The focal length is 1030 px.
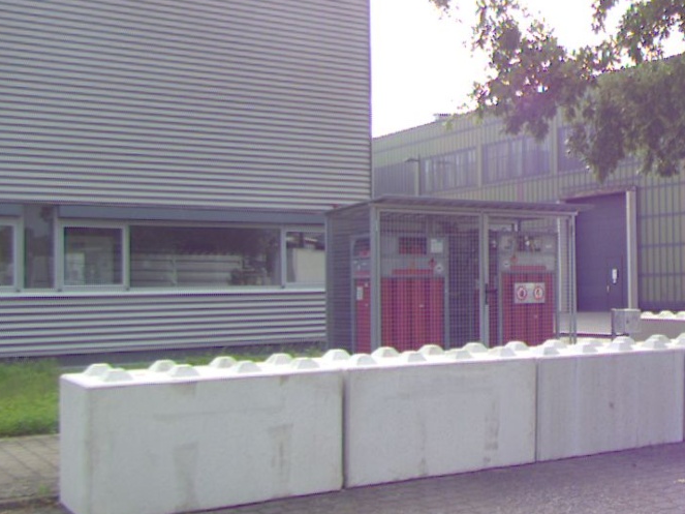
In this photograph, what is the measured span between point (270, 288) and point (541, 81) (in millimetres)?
9537

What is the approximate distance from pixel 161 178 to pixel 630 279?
90.7 ft

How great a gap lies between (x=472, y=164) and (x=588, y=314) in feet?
48.3

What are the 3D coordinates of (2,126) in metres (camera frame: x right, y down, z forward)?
(-4.96, -1.90, 17.04)

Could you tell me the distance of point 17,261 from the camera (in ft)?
56.2

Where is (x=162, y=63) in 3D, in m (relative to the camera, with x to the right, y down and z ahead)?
(-2.85, -3.09, 18.13)

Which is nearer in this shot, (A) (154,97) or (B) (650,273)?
(A) (154,97)

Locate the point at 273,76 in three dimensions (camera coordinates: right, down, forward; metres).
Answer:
(-1.15, -3.10, 18.96)

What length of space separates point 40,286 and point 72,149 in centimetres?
212

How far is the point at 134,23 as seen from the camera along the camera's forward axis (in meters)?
17.9

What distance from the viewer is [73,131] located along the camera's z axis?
17.5m

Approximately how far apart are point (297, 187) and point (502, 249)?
6.70 metres

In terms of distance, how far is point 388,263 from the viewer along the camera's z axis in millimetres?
12499

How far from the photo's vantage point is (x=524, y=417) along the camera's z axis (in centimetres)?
777

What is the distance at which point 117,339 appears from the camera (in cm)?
1766

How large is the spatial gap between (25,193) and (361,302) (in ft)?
22.1

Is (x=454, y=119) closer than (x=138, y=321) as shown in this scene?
Yes

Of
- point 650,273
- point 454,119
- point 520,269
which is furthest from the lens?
point 650,273

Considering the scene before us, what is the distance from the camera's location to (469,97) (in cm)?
1026

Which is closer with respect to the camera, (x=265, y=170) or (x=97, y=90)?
(x=97, y=90)

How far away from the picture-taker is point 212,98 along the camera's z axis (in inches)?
725

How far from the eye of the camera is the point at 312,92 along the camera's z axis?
62.9 ft

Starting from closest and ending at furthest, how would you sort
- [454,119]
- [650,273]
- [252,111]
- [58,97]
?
1. [454,119]
2. [58,97]
3. [252,111]
4. [650,273]
